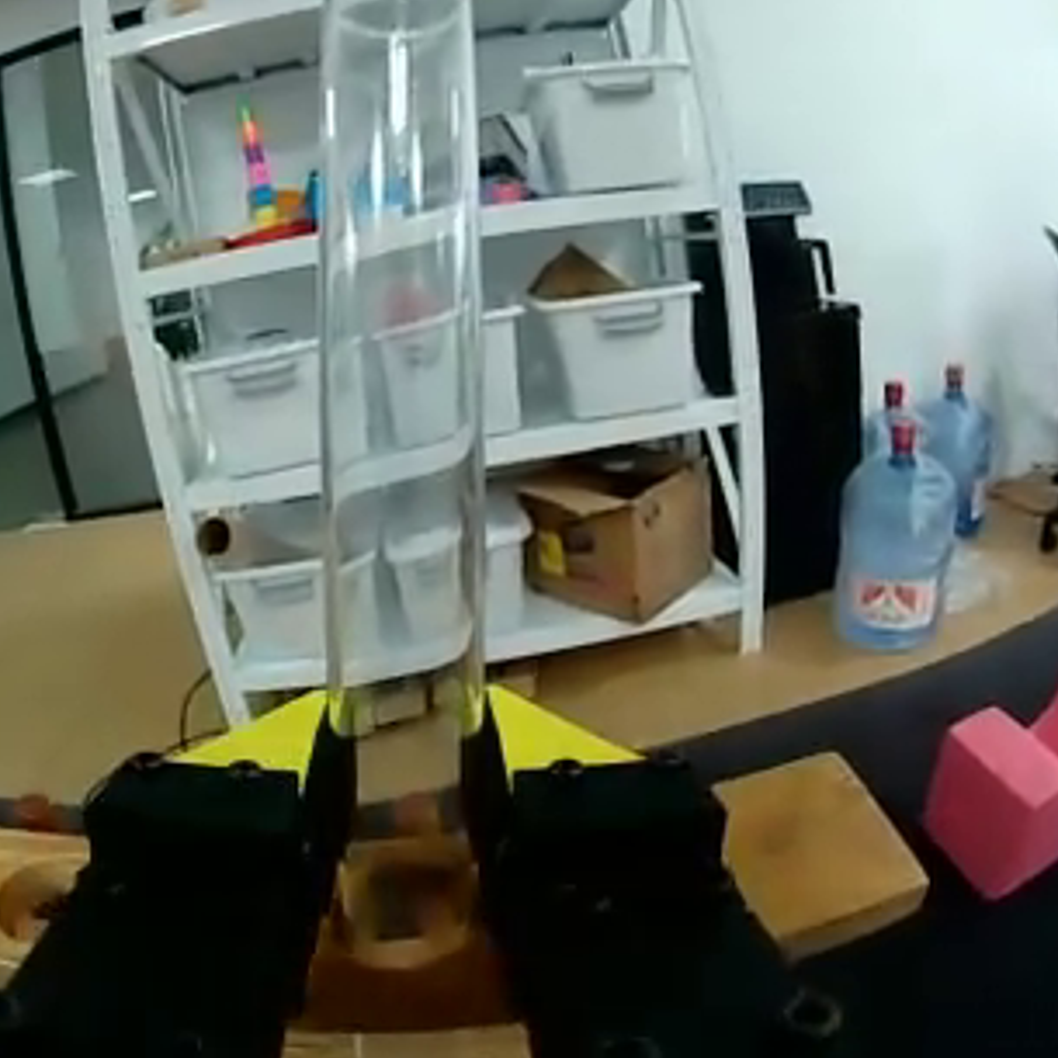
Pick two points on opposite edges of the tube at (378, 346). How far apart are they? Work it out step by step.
Real size ≈ 2.2 cm
Edges: (320, 346), (476, 346)
Apparent size = 476 - 320 = 156 px
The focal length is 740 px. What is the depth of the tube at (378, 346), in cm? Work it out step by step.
Depth = focal length × real size / apparent size = 740 × 2.2 / 156 = 10.4 cm
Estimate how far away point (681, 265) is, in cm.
175.7
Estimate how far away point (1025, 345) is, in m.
1.812
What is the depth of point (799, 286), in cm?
158.7
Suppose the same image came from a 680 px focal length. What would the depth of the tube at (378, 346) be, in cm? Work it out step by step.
Depth = focal length × real size / apparent size = 680 × 2.2 / 156 = 9.6 cm
